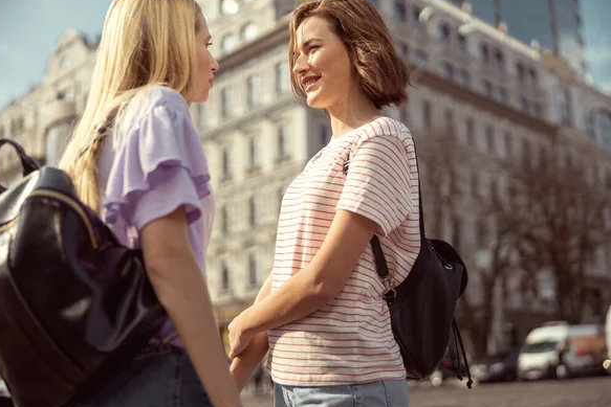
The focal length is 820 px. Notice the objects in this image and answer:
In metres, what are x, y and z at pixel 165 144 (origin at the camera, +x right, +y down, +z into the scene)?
(-0.28, -0.12, 1.64)

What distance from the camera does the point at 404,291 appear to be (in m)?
2.22

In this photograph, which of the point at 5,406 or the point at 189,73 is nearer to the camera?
the point at 189,73

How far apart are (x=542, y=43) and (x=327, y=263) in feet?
254

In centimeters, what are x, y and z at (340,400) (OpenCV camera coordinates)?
(9, 49, 203)

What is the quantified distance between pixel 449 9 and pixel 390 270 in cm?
5462

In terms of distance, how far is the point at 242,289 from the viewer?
4266cm

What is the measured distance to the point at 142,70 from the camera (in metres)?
1.82

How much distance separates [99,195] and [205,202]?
0.23 meters

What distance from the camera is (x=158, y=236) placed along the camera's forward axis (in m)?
1.59

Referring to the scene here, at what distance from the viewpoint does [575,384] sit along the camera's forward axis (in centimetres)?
2292

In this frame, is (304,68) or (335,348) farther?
(304,68)

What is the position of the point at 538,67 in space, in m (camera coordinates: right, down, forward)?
(16.92, -9.91, 59.49)

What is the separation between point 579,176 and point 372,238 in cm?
4099

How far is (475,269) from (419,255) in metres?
46.2

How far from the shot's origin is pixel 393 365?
2146 mm

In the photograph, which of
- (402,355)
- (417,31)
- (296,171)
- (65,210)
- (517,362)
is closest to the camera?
(65,210)

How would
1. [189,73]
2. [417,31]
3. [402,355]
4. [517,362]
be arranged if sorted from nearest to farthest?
[189,73] → [402,355] → [517,362] → [417,31]

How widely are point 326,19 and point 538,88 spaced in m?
59.0

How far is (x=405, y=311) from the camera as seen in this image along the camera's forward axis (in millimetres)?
2202

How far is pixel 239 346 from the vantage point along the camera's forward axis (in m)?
2.21

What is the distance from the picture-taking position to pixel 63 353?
4.91ft

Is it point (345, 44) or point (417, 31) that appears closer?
point (345, 44)
